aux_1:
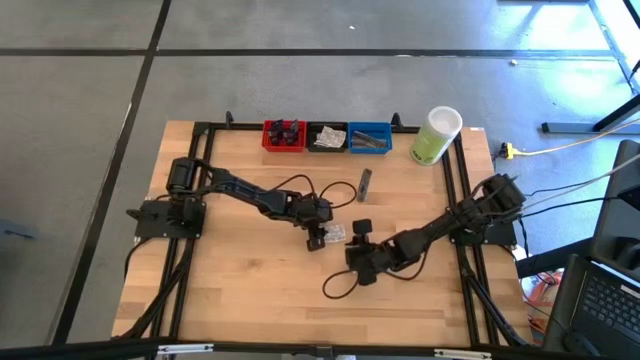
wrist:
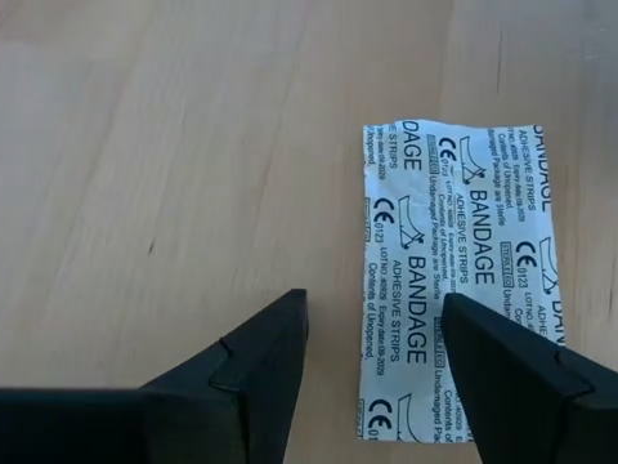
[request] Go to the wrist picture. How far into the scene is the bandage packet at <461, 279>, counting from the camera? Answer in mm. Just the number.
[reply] 99
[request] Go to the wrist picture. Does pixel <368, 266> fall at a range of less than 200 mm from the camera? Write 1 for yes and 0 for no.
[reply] 1
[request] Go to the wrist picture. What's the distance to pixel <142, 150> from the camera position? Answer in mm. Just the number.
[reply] 103
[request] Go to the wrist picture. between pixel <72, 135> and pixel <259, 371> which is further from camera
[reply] pixel <72, 135>
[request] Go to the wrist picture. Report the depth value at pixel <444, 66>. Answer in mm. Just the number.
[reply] 111
